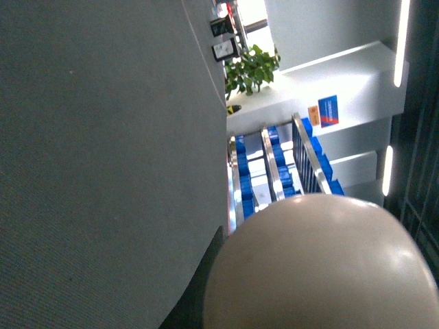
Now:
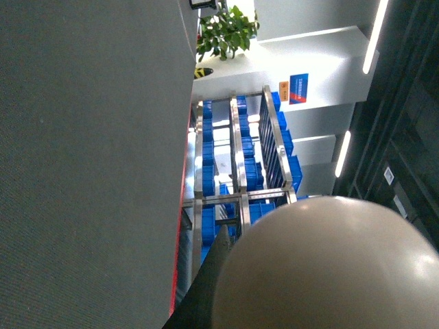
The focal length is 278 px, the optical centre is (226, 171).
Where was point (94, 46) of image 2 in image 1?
[145, 134]
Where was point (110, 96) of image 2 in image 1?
[162, 173]
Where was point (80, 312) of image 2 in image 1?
out of view
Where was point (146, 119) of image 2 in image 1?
[192, 182]
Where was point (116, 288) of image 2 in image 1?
out of view
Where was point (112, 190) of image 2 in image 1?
[172, 261]
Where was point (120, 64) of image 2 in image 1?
[166, 141]
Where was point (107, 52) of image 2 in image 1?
[155, 135]
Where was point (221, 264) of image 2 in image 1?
on the gripper
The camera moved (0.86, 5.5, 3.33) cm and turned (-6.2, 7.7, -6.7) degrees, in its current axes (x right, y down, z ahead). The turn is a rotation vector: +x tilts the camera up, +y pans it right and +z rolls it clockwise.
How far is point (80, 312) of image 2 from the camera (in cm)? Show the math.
Same point in image 1: out of view, so can't triangulate
Depth ≈ 30.5 cm
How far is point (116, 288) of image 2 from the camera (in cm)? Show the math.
Same point in image 1: out of view, so can't triangulate
Depth ≈ 38.4 cm
